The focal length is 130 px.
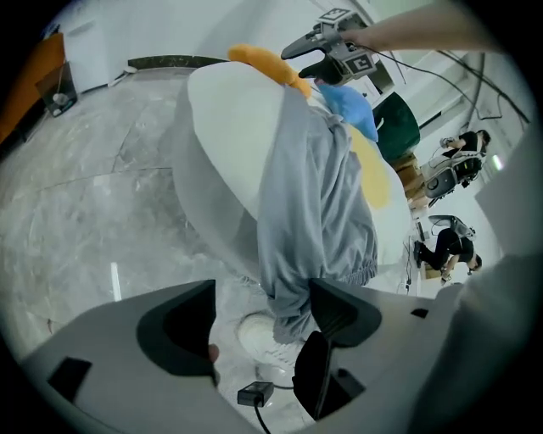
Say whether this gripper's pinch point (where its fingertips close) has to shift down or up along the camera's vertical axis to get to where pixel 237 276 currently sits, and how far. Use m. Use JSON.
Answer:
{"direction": "down", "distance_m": 0.082}

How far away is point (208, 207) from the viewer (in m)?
0.129

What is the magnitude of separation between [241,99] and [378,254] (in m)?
0.410

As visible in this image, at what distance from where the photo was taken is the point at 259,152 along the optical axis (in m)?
0.120

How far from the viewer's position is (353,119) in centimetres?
37.1

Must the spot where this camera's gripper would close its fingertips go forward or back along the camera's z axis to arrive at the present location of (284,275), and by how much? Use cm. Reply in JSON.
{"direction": "back", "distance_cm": 2.0}

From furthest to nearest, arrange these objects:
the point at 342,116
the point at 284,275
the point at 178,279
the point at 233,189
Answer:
the point at 342,116, the point at 178,279, the point at 233,189, the point at 284,275

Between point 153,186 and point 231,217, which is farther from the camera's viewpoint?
point 153,186

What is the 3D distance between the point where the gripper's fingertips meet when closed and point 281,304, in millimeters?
26

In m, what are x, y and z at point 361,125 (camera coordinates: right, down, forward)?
(0.385, -0.394, 0.405)

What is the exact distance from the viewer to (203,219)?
0.142 metres

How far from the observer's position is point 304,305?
0.287ft

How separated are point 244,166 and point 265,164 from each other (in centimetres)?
2.1

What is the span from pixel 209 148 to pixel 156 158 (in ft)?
0.989

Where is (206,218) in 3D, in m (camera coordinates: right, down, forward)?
(-0.073, 0.001, 0.138)

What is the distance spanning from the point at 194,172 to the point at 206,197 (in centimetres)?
3.0

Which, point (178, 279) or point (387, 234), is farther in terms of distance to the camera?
point (387, 234)

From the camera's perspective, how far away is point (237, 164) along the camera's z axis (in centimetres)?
11.1

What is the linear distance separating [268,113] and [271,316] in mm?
406

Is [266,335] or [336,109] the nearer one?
[266,335]

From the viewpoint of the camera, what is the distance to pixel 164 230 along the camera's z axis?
0.233m

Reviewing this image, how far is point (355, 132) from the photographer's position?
33.8 cm

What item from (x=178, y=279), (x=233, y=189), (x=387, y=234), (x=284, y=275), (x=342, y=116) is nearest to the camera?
(x=284, y=275)

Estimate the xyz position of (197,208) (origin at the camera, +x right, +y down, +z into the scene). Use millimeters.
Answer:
(-86, -11, 139)

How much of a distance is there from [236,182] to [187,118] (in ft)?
0.342

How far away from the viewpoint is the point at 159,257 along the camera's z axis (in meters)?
0.216

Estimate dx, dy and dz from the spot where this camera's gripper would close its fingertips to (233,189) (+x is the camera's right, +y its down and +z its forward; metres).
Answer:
(-0.041, -0.079, 0.001)
